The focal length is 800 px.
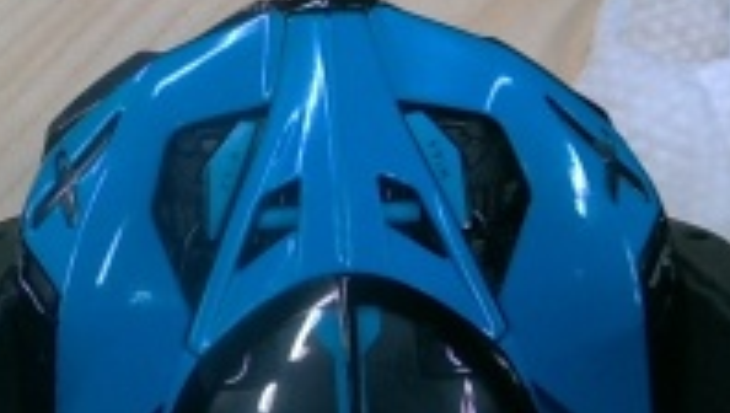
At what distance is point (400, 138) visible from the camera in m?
0.078

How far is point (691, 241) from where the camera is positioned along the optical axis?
0.091m

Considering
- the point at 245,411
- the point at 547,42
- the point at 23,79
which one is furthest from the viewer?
the point at 547,42

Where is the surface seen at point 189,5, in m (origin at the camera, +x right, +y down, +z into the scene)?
(-0.037, -0.042, 0.163)

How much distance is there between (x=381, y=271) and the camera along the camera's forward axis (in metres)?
0.074

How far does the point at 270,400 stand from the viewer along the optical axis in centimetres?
7.2

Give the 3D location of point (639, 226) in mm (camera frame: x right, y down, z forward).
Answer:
(26, 2, 82)

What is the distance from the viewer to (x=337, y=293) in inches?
2.89

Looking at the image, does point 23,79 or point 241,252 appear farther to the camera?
point 23,79

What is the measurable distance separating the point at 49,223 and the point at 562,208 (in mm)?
50

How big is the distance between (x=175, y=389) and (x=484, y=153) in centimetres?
3.7

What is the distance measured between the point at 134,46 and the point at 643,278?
113 millimetres

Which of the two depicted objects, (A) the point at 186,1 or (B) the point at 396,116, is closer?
(B) the point at 396,116

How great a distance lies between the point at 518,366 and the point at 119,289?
38mm

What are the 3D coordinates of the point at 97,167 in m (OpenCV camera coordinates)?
(-0.026, -0.004, 0.076)

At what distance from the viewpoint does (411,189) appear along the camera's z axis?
3.03 inches

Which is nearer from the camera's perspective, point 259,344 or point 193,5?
point 259,344

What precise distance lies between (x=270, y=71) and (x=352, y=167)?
0.013m

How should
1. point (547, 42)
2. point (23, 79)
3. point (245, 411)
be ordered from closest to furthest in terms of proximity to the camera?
point (245, 411) < point (23, 79) < point (547, 42)

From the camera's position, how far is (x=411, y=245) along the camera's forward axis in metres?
0.076

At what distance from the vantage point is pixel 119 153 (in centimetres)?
7.6

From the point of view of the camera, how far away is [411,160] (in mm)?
78
